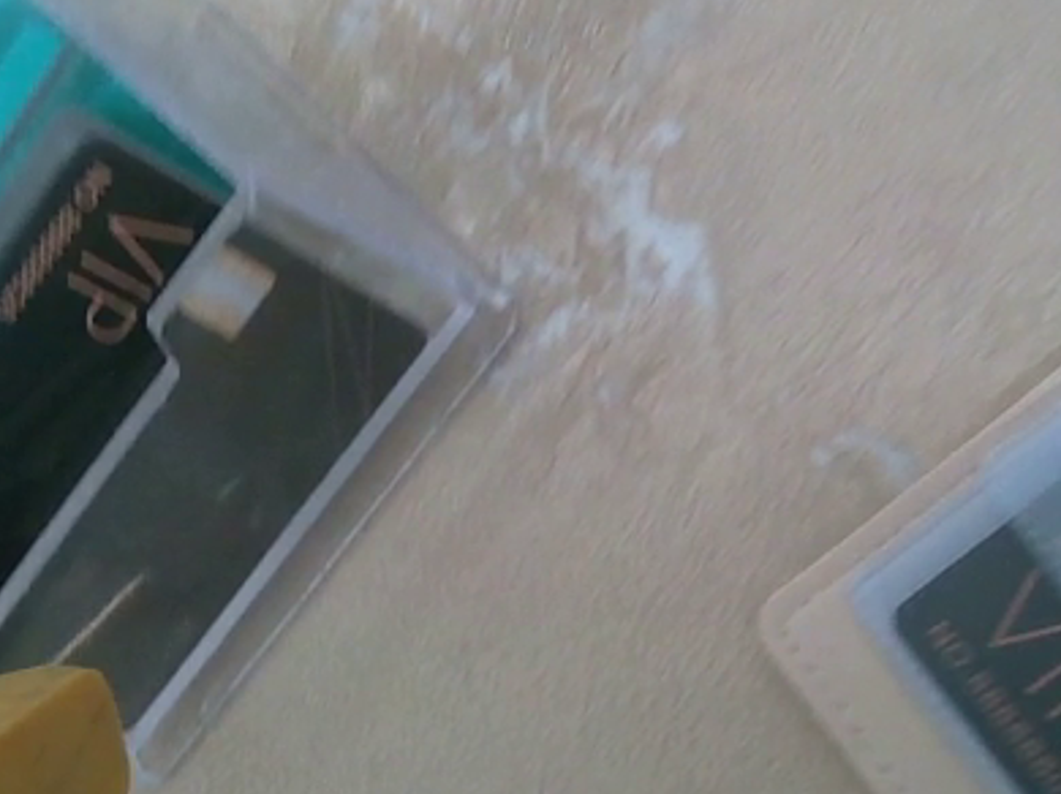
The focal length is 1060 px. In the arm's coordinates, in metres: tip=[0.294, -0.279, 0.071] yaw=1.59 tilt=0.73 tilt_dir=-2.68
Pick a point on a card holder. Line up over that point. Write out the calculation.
Card holder: at (910, 675)
Spot straight below the gripper: (776, 638)
Offset right in the image ~ 0.017 m
Offset up in the image ~ -0.003 m
Image right, in the arm's axes = (cos(yaw), sin(yaw)) = (cos(1.59), sin(1.59)) = (-0.019, 1.000)
Image up, in the arm's axes = (-sin(yaw), cos(yaw)) = (-1.000, -0.019)
Move = offset right * image right + offset up * image up = 0.017 * (-0.019, 1.000) + (-0.003) * (-1.000, -0.019) = (0.003, 0.017) m
Goal = tip + move = (0.294, -0.279) + (0.003, 0.017) = (0.297, -0.262) m
Length of the move = sqrt(0.003**2 + 0.017**2) = 0.017 m
Already lined up (within 0.02 m)? 0.017 < 0.02, so yes
